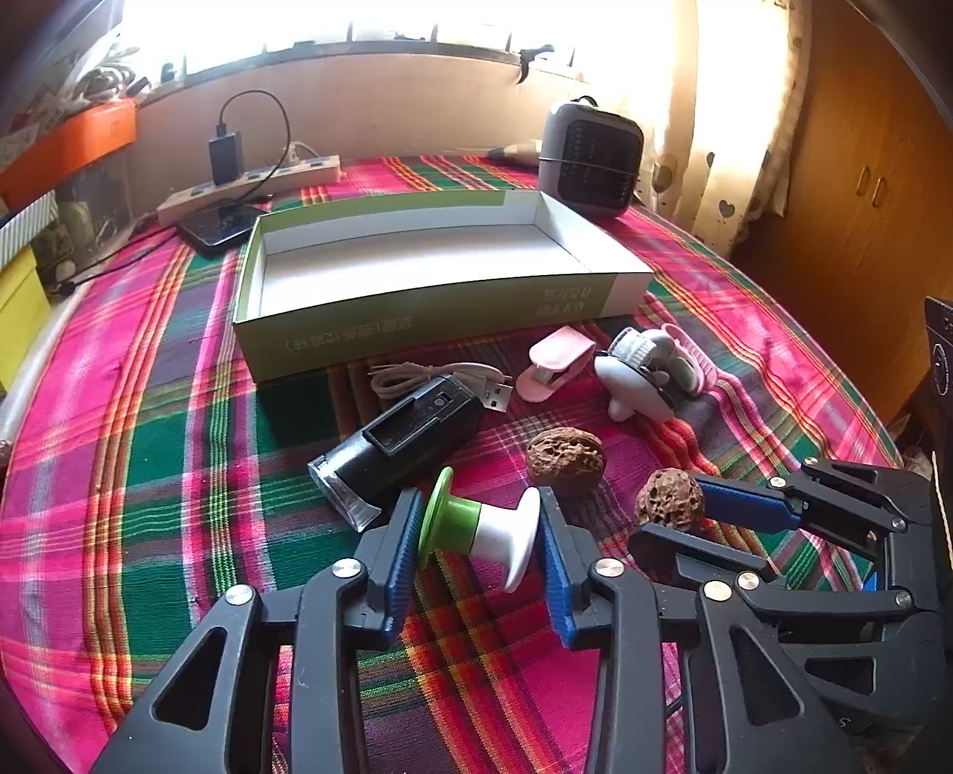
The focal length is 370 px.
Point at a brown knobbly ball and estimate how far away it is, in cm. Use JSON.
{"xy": [564, 458], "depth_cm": 12.3}
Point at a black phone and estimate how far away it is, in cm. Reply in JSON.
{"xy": [226, 224], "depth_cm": 26.1}
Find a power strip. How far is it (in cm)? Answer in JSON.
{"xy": [322, 170], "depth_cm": 35.6}
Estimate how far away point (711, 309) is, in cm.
26.8
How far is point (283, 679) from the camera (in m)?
0.081
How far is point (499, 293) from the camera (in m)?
0.175
